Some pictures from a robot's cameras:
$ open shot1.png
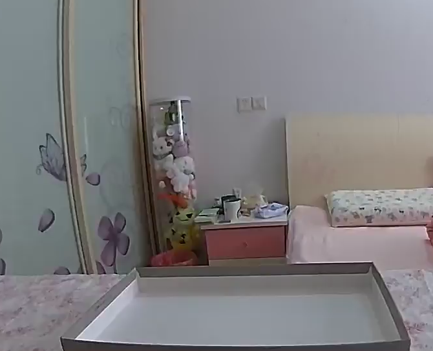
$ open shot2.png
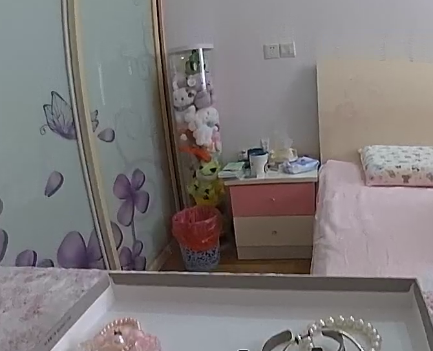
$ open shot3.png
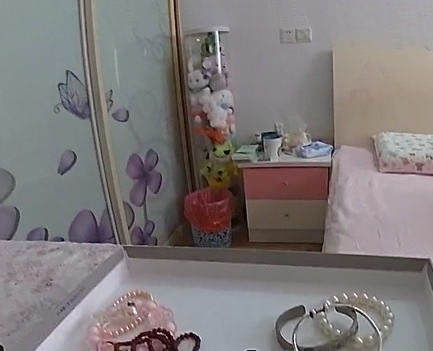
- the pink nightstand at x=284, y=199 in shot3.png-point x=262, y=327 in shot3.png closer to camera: point x=262, y=327 in shot3.png
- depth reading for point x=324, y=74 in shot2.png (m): 2.06
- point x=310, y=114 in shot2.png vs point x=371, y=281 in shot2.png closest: point x=371, y=281 in shot2.png
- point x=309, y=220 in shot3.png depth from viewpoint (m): 2.00
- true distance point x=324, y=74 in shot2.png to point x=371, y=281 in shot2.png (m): 1.89
